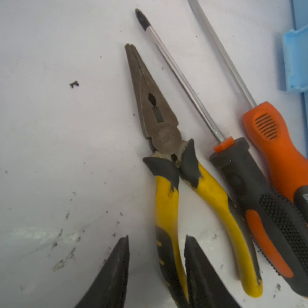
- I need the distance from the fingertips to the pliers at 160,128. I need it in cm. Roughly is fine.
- Approx. 6 cm
